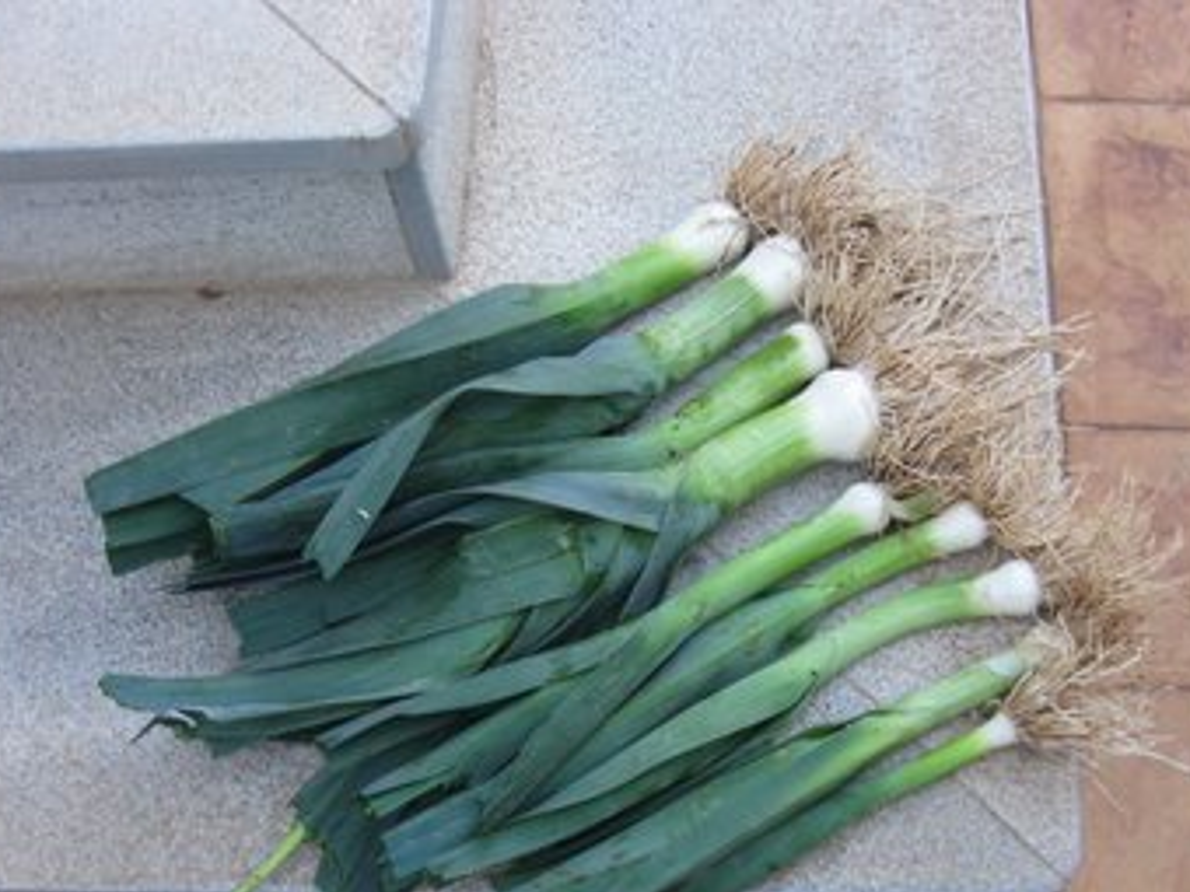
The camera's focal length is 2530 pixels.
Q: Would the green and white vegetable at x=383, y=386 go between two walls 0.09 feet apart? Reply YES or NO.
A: NO
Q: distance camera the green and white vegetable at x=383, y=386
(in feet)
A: 4.7 feet
